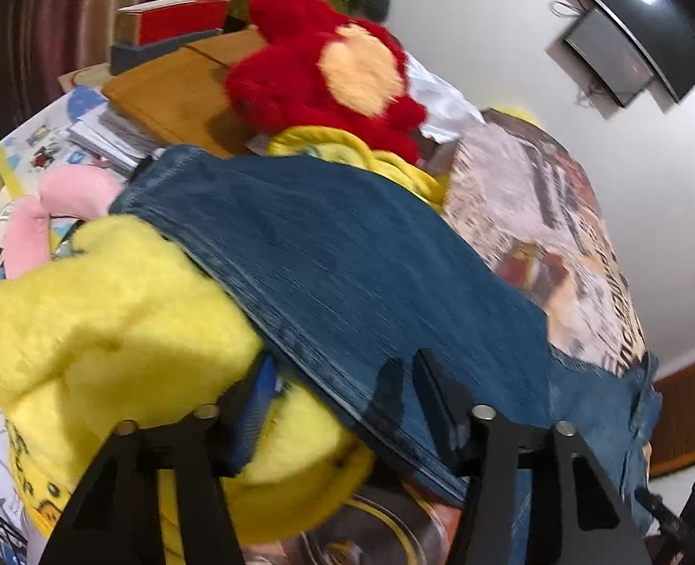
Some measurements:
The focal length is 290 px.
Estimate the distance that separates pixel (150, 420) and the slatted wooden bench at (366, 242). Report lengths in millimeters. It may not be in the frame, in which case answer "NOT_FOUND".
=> NOT_FOUND
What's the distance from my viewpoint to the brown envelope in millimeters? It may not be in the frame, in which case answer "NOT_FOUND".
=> 260 mm
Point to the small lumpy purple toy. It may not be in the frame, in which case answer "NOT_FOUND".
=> NOT_FOUND
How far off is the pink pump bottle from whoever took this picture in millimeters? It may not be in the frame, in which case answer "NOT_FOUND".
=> NOT_FOUND
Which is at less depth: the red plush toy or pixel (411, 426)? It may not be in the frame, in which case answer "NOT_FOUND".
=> pixel (411, 426)
